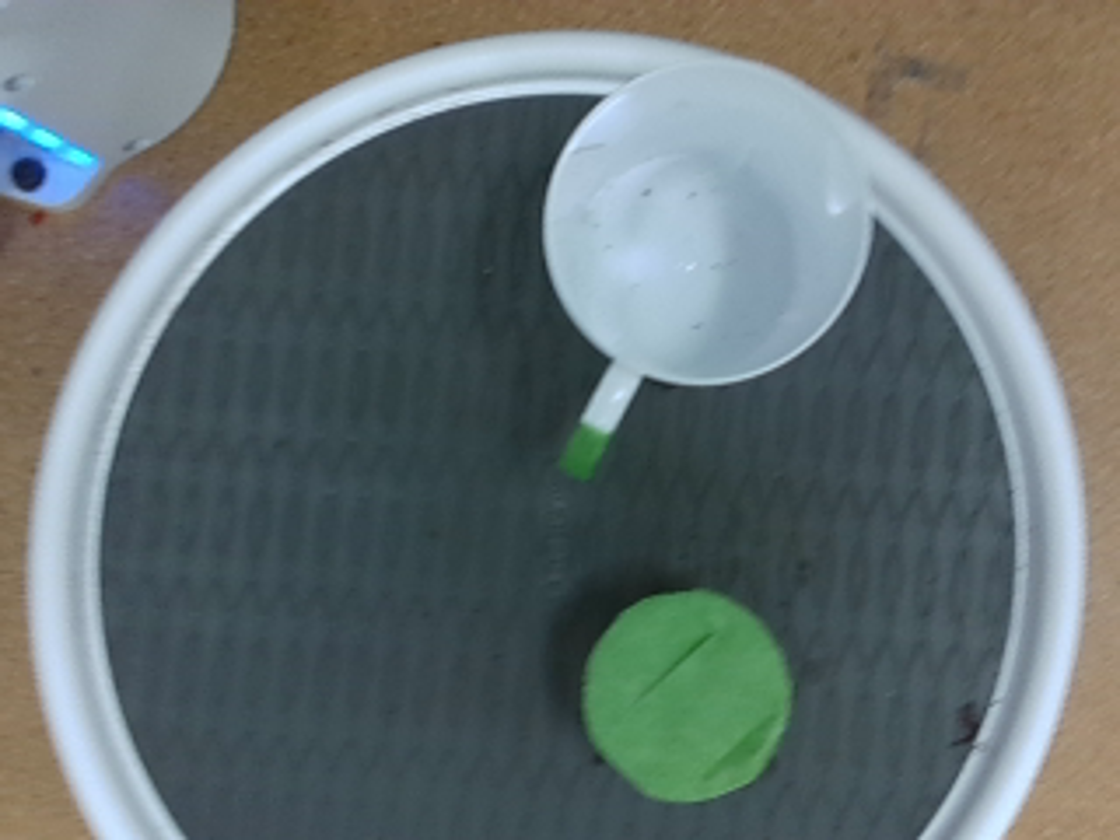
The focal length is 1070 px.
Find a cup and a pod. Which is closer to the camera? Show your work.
Cup: pixel (712, 218), depth ≈ 30.8 cm
Pod: pixel (687, 687), depth ≈ 27.6 cm
Depths: 27.6 < 30.8
Closer to the camera: pod
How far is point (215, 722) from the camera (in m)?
0.316
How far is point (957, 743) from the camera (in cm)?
31.3
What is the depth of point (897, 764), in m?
0.313
